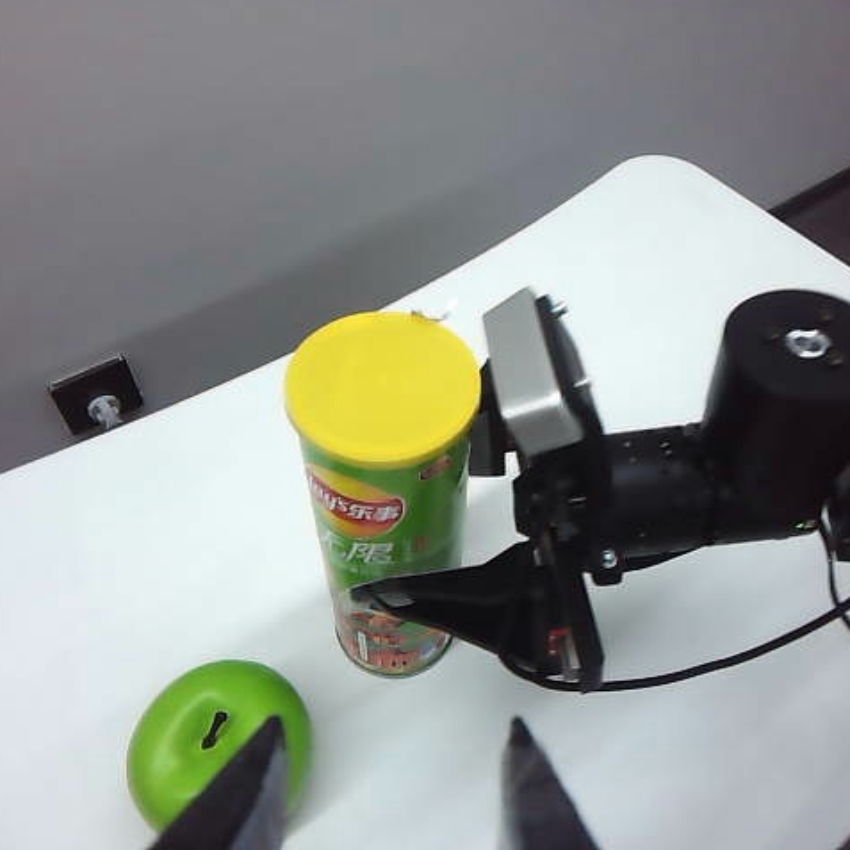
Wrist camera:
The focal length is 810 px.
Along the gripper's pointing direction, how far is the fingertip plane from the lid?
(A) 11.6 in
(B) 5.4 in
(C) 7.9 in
(C)
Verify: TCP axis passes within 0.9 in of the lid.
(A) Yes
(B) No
(B)
